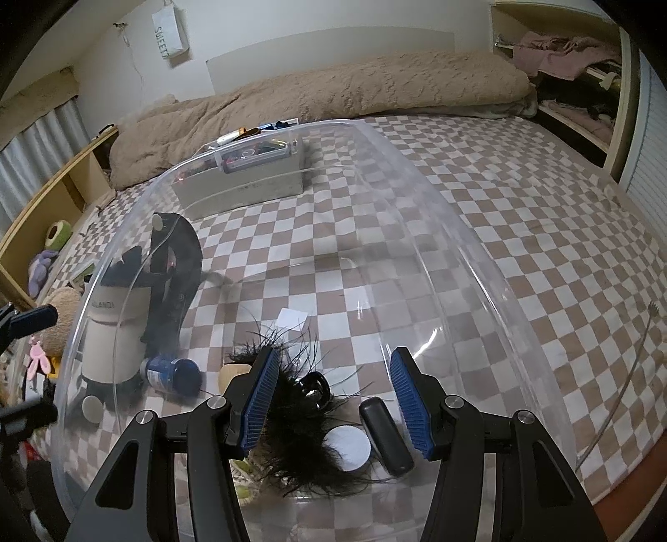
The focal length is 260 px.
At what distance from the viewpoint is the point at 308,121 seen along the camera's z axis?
0.765 meters

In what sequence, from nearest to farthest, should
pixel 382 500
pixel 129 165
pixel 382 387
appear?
1. pixel 382 500
2. pixel 382 387
3. pixel 129 165

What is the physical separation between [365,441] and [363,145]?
29.3cm

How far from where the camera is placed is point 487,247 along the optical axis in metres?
0.356

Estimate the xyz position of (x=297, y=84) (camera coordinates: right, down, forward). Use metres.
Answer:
(-0.145, -0.761, 0.740)

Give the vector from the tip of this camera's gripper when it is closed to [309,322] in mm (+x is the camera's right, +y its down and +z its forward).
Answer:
(-34, 9, 203)

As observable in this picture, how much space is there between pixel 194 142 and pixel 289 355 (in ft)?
3.164

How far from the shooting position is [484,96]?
62.3cm

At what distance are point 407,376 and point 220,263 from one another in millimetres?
421

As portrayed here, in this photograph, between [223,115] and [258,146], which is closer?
[258,146]

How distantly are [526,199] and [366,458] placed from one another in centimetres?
54.7

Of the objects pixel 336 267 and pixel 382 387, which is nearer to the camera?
pixel 382 387

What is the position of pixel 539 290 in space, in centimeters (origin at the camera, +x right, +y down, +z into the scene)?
(29.6, 0.5, 29.0)

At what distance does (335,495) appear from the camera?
194 mm

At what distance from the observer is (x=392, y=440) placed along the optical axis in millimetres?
181

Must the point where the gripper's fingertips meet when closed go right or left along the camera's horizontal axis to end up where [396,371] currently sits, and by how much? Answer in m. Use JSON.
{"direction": "right", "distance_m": 0.025}

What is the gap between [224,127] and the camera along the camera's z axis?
0.784m

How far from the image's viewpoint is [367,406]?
0.672ft

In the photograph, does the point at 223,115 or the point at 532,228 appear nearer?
the point at 532,228

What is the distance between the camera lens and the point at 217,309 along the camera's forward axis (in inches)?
14.45

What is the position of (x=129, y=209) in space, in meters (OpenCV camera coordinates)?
(-0.760, -0.287, 0.693)

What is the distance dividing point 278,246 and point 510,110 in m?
1.026

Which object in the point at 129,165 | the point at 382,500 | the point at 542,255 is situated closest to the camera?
the point at 382,500

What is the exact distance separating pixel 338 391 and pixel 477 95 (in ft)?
3.323

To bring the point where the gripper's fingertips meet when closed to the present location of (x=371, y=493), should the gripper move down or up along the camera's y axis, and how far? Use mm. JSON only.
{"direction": "down", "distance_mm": 166}

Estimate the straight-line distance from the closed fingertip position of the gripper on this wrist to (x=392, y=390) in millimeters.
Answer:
162

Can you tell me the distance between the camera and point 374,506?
180 mm
